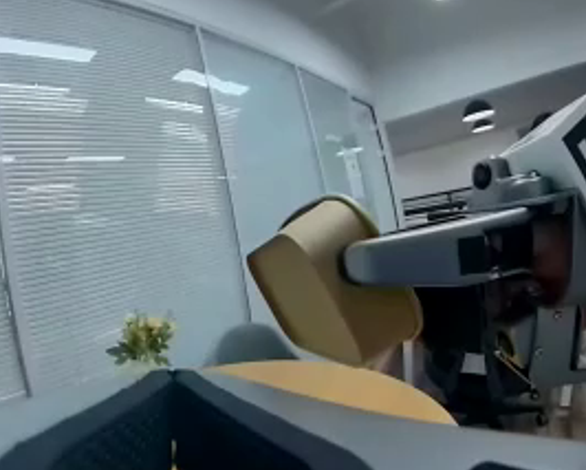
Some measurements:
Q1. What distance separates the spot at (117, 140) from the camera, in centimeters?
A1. 111.2 cm

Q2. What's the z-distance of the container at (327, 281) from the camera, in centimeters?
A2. 19.9 cm

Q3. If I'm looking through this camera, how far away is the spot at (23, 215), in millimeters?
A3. 792 mm

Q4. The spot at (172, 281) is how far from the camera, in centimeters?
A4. 128.7 cm

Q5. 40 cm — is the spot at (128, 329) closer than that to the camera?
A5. Nope

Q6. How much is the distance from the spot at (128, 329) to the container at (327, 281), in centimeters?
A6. 72.4 cm

